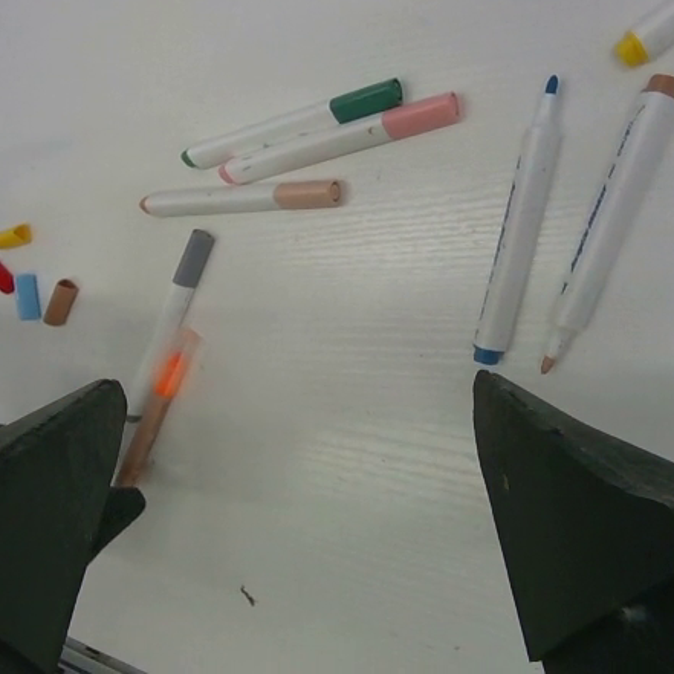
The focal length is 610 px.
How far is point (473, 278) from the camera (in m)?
0.249
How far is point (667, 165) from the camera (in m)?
0.210
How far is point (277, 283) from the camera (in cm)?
30.0
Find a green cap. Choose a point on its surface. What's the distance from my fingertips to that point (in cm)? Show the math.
Where the fingertips would meet: pixel (296, 389), depth ≈ 14.9 cm
Green cap: pixel (381, 97), depth ≈ 25.7 cm
Forward = object depth - fingertip depth = 25.7 - 14.9 = 10.8 cm
Right of the fingertips ≈ 3.2 cm
Down from the fingertips ≈ -11.0 cm
Distance = √(forward² + right² + down²) = √(10.8² + 3.2² + (-11.0)²) = 15.7 cm
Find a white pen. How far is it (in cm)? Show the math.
Position in the image: (653, 119)
Opposite edges: (545, 371), (671, 76)
Size in the image = √((671 - 545)² + (371 - 76)²) = 321 px
Physical size ≈ 11.3 cm
Distance = focal length · physical size / size in the image = 610 · 11.3 / 321 = 21.5 cm
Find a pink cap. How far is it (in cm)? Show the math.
Position in the image: (428, 115)
Opposite edges: (383, 127), (457, 106)
Size in the image = √((457 - 383)² + (127 - 106)²) = 77 px
Physical size ≈ 3.1 cm
Distance = focal length · physical size / size in the image = 610 · 3.1 / 77 = 24.6 cm
